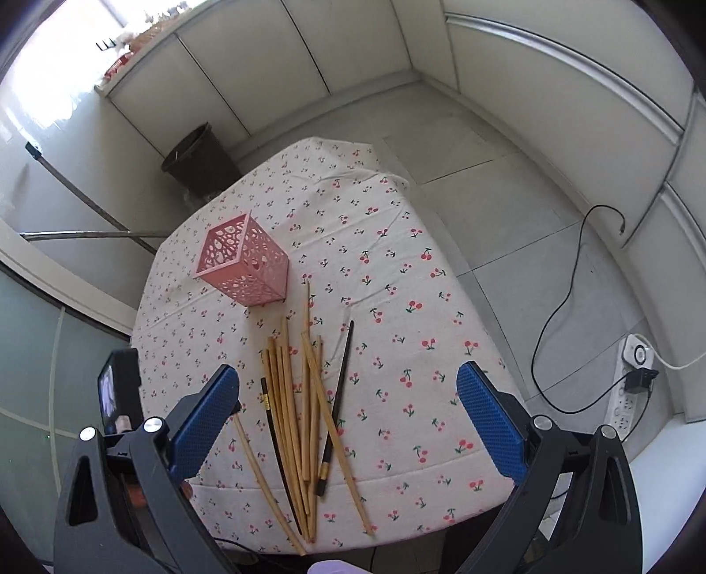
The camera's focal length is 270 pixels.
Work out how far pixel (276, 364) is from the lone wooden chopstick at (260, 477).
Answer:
14.7 centimetres
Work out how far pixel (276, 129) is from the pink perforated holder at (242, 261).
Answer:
109.9 centimetres
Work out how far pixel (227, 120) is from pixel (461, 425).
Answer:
131.2 centimetres
